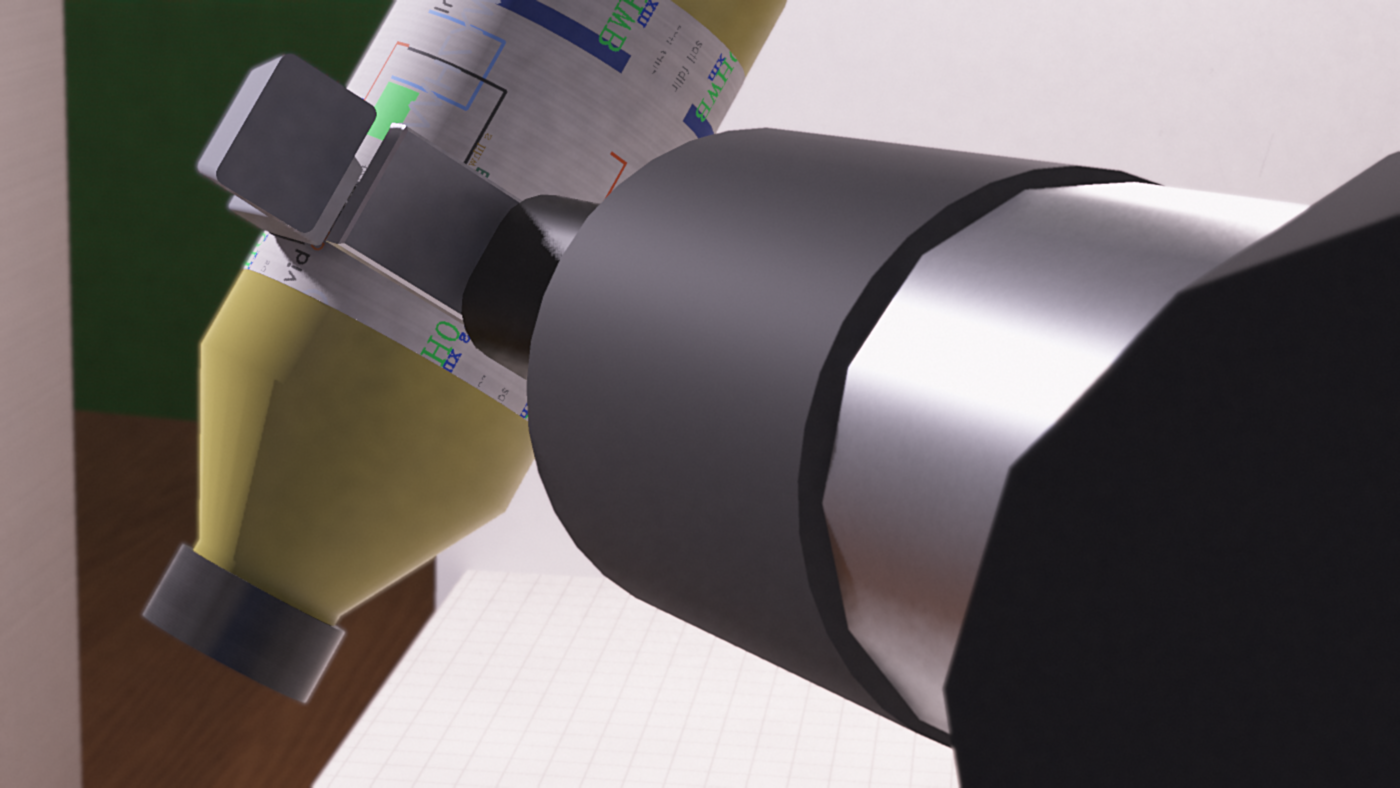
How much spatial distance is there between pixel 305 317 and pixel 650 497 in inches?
4.94

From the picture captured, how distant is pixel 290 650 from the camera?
42.1 centimetres

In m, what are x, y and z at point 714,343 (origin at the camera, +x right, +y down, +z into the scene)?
(0.002, -0.005, 0.289)

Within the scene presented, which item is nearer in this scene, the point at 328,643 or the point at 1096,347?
the point at 1096,347

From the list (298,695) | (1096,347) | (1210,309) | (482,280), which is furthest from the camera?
(298,695)

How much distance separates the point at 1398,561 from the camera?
182 mm

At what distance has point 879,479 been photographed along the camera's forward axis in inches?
10.21

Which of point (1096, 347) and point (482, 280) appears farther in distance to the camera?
point (482, 280)

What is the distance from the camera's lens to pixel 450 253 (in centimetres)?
36.6

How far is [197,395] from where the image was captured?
13.471 ft

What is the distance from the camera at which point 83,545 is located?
3434mm

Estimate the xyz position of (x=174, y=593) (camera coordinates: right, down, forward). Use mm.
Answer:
(-83, 32, 422)

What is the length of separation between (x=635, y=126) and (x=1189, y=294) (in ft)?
0.798

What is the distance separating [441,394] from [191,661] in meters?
2.655

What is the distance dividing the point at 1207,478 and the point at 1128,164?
781 mm

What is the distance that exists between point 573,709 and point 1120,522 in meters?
0.685

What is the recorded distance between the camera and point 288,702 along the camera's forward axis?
287.0cm

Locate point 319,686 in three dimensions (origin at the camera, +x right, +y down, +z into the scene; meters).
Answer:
(-0.419, 0.322, 2.924)

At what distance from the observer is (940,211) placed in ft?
0.895

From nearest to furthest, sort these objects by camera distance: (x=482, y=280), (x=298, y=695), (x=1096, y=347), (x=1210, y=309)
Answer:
(x=1210, y=309)
(x=1096, y=347)
(x=482, y=280)
(x=298, y=695)

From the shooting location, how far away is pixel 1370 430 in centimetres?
18.1

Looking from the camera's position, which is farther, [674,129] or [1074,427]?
[674,129]

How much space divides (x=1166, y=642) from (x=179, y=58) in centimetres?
392.9
